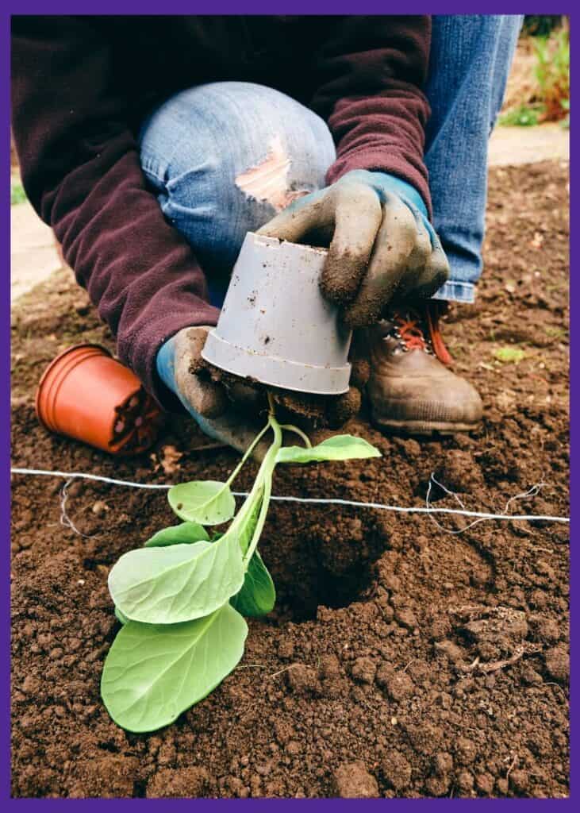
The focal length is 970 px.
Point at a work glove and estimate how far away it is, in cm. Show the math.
Location: (237, 397)
Edges: (158, 369), (341, 425)
Size in the image = √((341 − 158)² + (425 − 369)²) = 191 px
Physical size ≈ 14.4 cm
Depth = focal length × physical size ÷ size in the image = 970 × 14.4 ÷ 191 = 73.1 cm
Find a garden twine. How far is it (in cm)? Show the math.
Location: (327, 501)
Edges: (13, 472), (566, 517)
Size in the image = √((566 − 13)² + (517 − 472)²) = 555 px
Physical size ≈ 45.2 cm
Depth = focal length × physical size ÷ size in the image = 970 × 45.2 ÷ 555 = 79.0 cm
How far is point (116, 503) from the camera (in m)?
0.841
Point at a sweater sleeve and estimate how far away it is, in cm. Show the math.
Location: (99, 192)
Edges: (31, 16), (174, 406)
Size in the image = √((174 − 31)² + (406 − 16)²) = 415 px
Physical size ≈ 34.7 cm
Depth = focal length × physical size ÷ size in the image = 970 × 34.7 ÷ 415 = 81.1 cm
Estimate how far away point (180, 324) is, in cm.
74.9
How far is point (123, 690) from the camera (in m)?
0.640
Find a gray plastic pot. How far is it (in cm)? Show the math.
Location: (281, 321)
Edges: (247, 233), (309, 391)
Size in the image = √((309 − 247)² + (391 − 233)²) = 170 px
Physical size ≈ 11.6 cm
Depth = focal length × physical size ÷ size in the image = 970 × 11.6 ÷ 170 = 66.2 cm
